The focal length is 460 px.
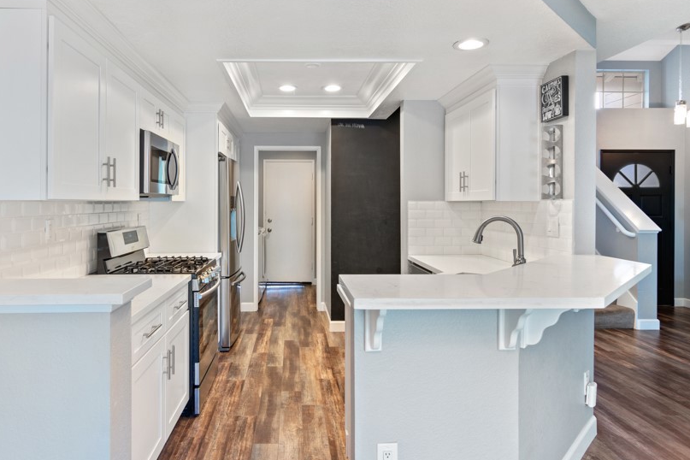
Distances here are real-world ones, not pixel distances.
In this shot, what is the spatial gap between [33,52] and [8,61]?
100 millimetres

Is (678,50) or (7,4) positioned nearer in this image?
(7,4)

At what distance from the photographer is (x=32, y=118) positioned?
163cm

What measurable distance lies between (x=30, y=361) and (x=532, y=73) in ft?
10.1

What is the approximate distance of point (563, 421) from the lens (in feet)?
6.97

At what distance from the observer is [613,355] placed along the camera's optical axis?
4.01 meters

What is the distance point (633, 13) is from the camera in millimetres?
2527

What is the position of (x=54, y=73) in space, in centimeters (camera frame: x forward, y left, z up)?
(167, 112, 60)

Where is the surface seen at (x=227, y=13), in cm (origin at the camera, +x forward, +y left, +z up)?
(200, 53, 97)

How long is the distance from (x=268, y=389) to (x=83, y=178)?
1.89 meters

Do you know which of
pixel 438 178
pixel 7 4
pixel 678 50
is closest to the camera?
pixel 7 4

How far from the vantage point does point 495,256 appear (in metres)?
3.73

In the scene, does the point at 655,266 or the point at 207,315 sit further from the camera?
the point at 655,266

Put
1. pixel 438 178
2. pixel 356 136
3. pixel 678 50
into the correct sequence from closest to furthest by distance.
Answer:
1. pixel 438 178
2. pixel 356 136
3. pixel 678 50

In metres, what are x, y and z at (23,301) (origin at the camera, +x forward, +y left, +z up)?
(1.31, 0.97, -0.22)

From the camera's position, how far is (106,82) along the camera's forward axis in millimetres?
2165

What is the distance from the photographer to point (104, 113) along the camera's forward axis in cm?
215

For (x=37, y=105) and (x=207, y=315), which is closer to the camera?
(x=37, y=105)

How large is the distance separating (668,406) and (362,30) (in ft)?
9.59

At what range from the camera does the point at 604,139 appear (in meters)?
6.14

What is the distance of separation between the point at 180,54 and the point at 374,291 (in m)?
1.89

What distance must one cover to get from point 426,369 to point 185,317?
156 cm

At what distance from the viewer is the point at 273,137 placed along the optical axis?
5.31 meters
